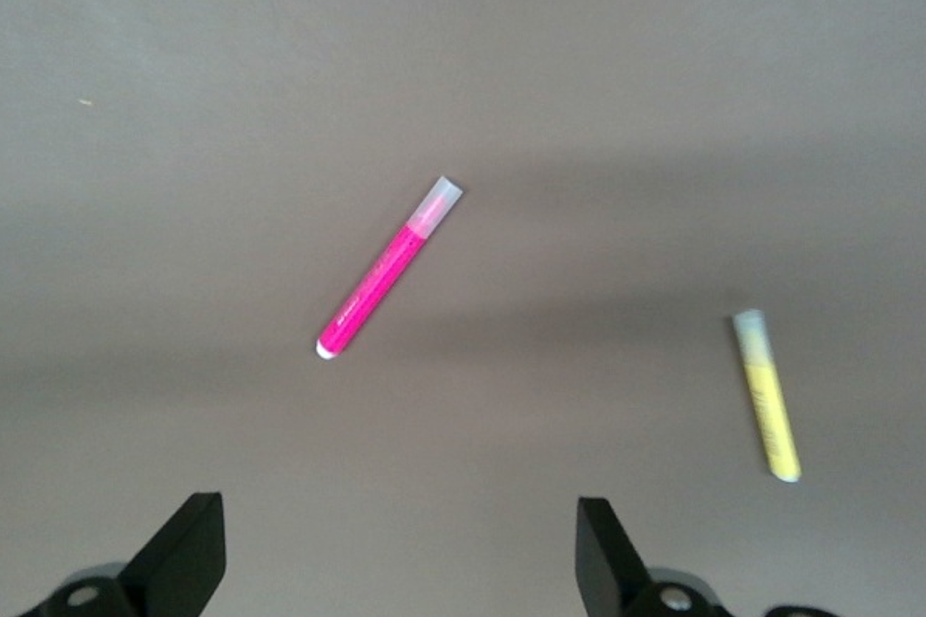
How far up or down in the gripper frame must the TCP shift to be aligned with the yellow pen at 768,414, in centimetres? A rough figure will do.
down 5 cm
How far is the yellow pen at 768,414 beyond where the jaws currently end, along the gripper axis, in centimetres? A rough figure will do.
23 cm
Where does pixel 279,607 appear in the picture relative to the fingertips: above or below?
below
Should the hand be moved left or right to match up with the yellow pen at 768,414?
right
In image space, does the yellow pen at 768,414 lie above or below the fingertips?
above
